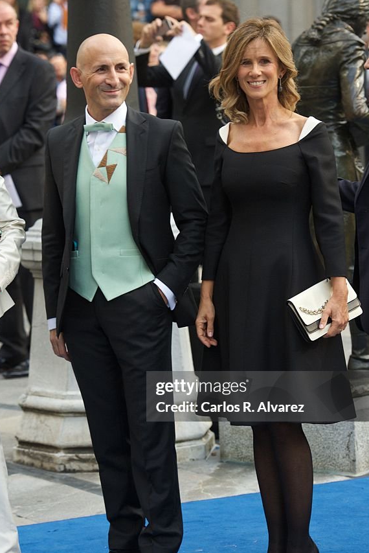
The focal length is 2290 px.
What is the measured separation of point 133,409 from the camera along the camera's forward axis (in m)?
8.62

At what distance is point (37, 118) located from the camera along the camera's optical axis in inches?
648

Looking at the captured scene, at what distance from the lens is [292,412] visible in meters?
8.41

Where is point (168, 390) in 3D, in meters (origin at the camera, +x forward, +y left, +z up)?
(8.74, 0.06, -0.43)

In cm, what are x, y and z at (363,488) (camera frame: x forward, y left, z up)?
(1139, -89, -105)

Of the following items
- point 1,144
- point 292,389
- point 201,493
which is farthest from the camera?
point 1,144

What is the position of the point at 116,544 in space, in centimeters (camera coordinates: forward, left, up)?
(892, 26, -104)

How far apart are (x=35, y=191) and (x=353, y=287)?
295 inches

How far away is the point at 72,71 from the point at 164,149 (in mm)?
451

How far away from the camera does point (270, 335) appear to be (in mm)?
8467

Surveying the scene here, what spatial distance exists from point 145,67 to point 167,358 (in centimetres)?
587

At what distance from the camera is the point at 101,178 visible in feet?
28.0

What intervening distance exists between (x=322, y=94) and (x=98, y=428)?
4.91 metres

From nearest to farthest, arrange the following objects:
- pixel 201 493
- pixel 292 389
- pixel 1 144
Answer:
pixel 292 389, pixel 201 493, pixel 1 144

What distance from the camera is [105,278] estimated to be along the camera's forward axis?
852 centimetres

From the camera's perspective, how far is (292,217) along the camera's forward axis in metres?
8.41

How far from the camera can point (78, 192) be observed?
860 centimetres

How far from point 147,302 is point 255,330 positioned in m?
0.42

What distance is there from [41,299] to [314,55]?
2209 millimetres

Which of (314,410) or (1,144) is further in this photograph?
(1,144)

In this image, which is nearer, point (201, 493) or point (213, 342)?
point (213, 342)

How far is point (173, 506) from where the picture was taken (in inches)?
343
